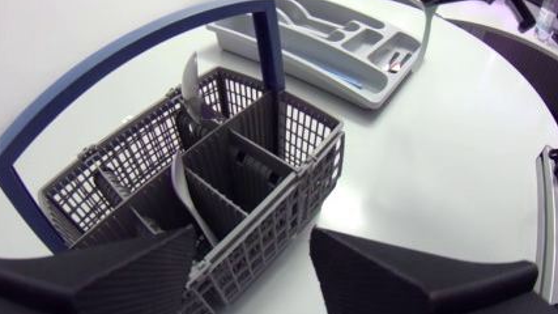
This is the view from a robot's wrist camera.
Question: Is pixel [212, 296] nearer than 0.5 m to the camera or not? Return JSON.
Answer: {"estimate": true}

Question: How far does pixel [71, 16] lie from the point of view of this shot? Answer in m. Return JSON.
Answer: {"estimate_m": 0.466}

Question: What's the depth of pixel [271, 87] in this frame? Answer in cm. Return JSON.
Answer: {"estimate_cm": 25.7}

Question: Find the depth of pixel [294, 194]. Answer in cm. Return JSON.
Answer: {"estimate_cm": 20.9}

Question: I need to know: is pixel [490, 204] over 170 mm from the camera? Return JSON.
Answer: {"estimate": true}

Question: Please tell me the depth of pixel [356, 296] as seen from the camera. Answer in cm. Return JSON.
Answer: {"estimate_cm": 7.3}

